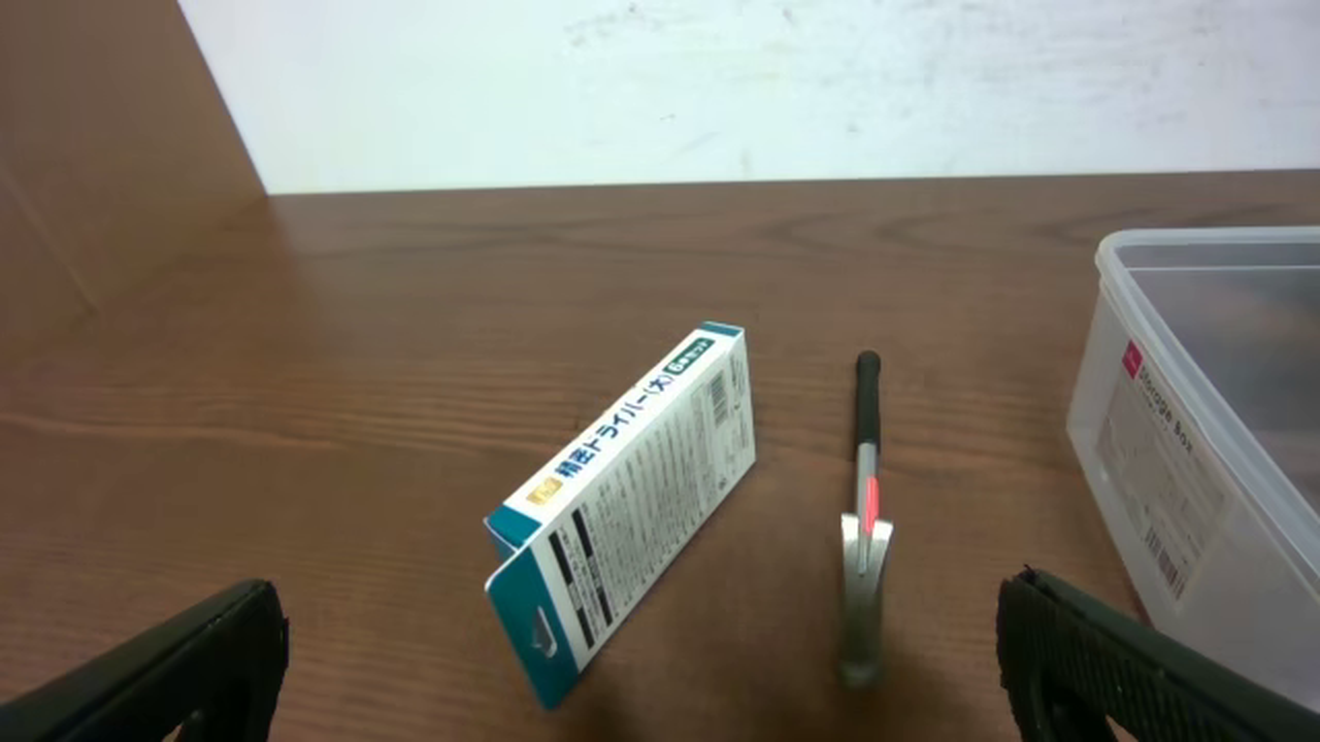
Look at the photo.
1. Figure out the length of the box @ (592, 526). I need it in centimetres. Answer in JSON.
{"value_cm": 14.5}
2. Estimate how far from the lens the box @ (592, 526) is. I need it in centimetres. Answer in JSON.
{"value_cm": 23.0}
